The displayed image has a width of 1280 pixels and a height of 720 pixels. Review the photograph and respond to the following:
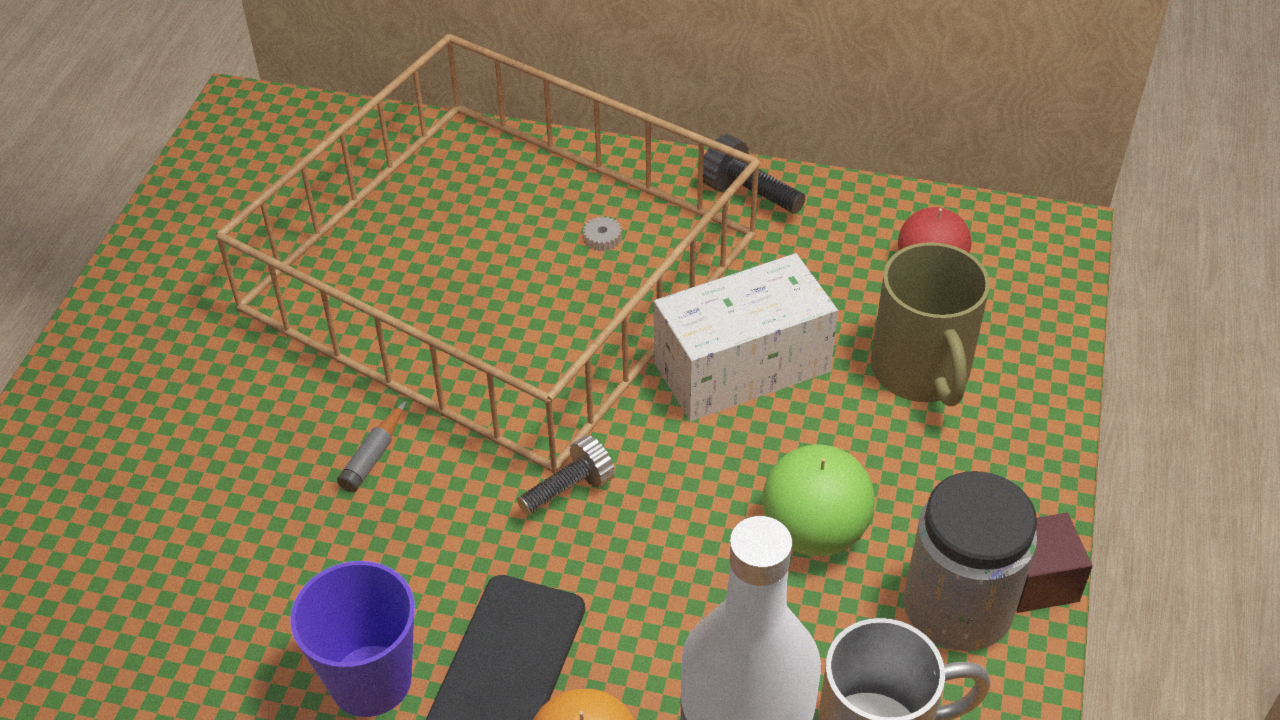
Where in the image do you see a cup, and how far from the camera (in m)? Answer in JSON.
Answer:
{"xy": [358, 630], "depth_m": 1.072}

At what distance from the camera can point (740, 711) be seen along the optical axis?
32.95 inches

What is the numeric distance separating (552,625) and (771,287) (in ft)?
1.025

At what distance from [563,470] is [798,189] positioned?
383 millimetres

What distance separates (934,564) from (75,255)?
1.886 m

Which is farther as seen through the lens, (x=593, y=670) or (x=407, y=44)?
(x=407, y=44)

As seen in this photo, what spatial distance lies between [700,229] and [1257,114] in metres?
1.839

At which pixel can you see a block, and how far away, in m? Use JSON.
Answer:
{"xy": [1055, 566], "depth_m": 1.072}

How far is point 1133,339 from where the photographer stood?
7.838ft

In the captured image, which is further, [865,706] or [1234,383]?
[1234,383]

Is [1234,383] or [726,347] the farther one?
[1234,383]

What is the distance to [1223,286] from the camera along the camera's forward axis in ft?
8.073

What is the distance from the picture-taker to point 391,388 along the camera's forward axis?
123.7 cm

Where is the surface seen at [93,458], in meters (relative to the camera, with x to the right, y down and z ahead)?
(-0.414, 0.075, 1.199)

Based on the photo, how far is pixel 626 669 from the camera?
107.4 cm

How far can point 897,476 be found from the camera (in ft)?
3.874

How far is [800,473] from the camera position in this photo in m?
1.094

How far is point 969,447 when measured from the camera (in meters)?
1.198

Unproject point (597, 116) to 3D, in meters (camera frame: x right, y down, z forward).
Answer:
(-0.036, -0.209, 1.358)
